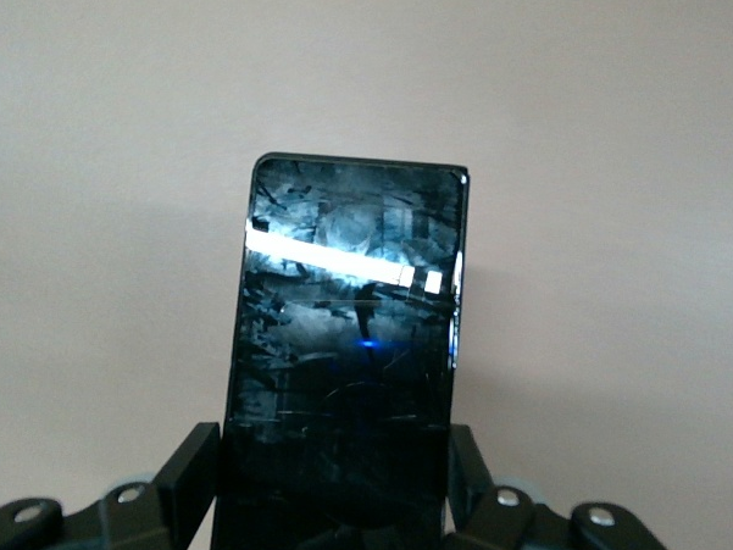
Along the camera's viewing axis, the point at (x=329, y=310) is 159 mm out.
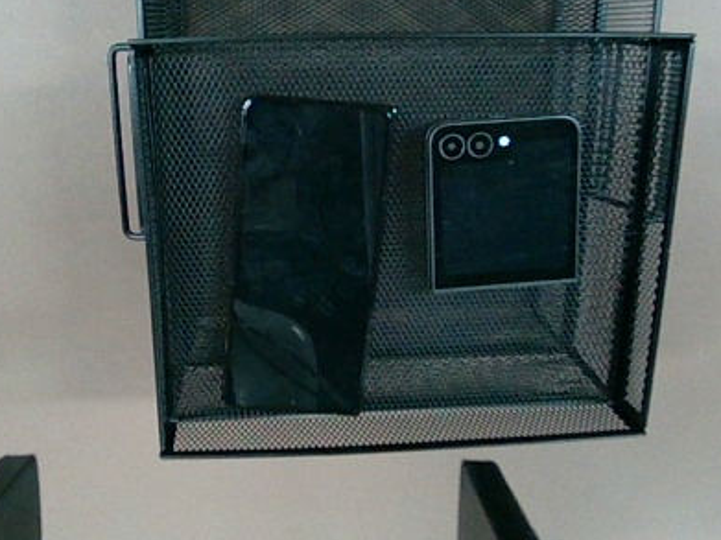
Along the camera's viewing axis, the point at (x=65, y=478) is 516 mm out.
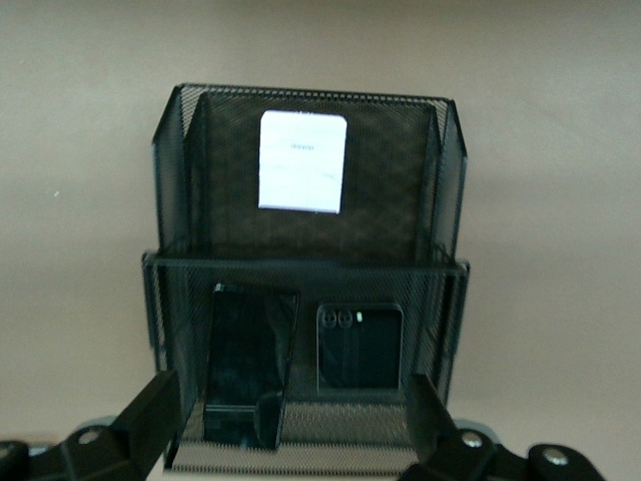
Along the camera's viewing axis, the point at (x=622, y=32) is 398 mm out.
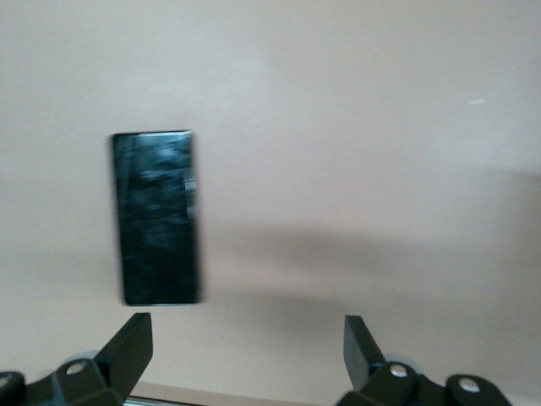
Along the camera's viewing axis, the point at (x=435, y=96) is 293 mm out.
